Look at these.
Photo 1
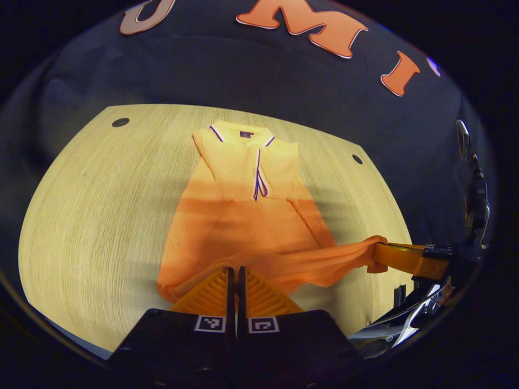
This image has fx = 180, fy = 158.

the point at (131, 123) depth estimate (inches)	15.4
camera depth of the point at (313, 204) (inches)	14.7
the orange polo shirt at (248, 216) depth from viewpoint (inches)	12.2
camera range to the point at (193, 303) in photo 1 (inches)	3.2
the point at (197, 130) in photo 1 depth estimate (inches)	17.0
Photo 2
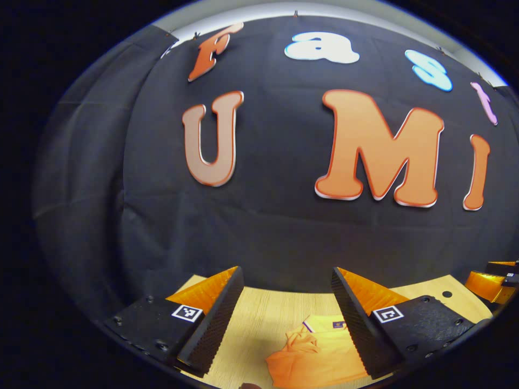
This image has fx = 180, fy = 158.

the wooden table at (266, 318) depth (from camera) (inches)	15.3
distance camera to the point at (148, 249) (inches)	22.8
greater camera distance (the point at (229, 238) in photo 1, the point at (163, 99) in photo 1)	point at (163, 99) in photo 1
